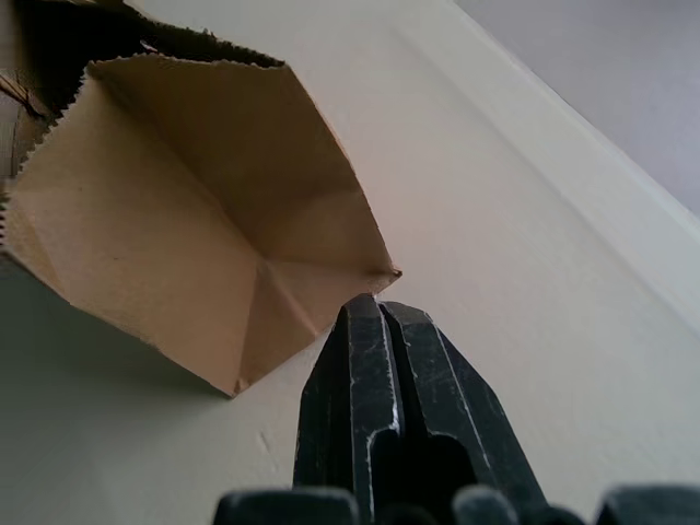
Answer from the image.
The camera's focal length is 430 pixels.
Relative to pixel x=67, y=254, pixel x=257, y=383 is further back by 7.2cm.
Relative to pixel x=457, y=363, pixel x=117, y=294 is further back by 4.2cm.
Relative to pixel x=475, y=389, pixel x=293, y=298 is further back by 9.8cm.
Pixel x=117, y=294 lies at a distance from pixel x=475, y=389 of about 9.1cm.
